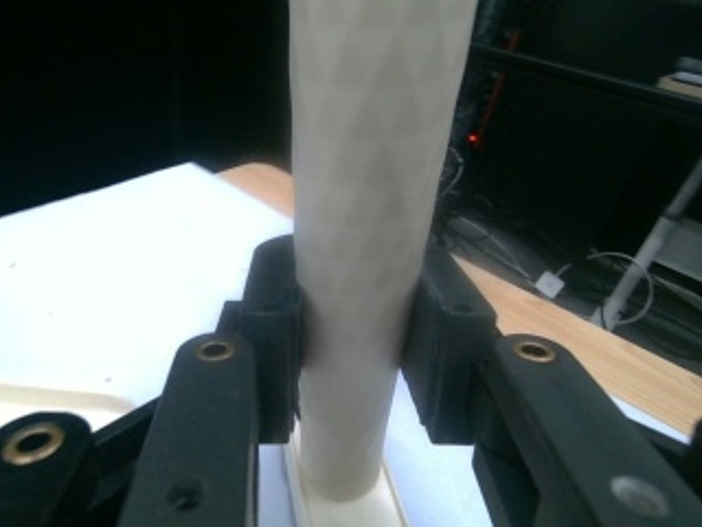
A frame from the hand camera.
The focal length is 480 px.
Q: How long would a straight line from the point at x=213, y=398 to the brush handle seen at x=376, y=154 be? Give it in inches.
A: about 1.6 inches
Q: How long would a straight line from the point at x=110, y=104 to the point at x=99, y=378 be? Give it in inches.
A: about 31.4 inches
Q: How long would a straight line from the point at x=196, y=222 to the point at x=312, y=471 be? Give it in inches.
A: about 11.1 inches
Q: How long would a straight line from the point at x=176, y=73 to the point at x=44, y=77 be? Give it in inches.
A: about 10.7 inches
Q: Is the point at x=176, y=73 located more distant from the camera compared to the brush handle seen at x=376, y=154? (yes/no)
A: yes
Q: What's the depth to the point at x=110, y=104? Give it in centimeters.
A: about 86.7 centimeters
